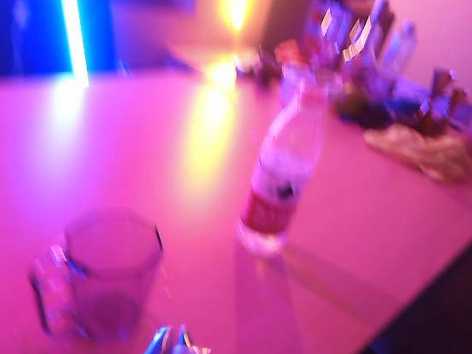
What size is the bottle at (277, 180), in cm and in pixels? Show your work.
Physical size ≈ 22.2 cm
Opposite edges: (251, 251), (315, 84)
Apparent size = √((315 - 251)² + (251 - 84)²) = 179 px
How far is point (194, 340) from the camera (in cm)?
38.1
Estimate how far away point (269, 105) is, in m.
1.001
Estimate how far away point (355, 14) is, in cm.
114.4
